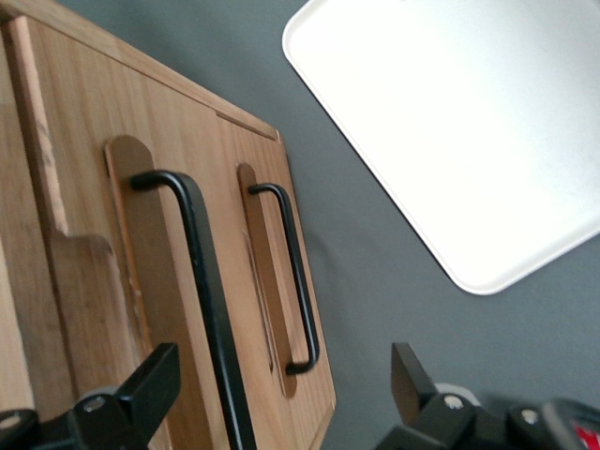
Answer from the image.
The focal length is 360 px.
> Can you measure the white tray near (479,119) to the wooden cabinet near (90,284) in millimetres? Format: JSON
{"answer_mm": 385}
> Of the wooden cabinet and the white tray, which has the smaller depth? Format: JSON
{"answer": "wooden cabinet"}
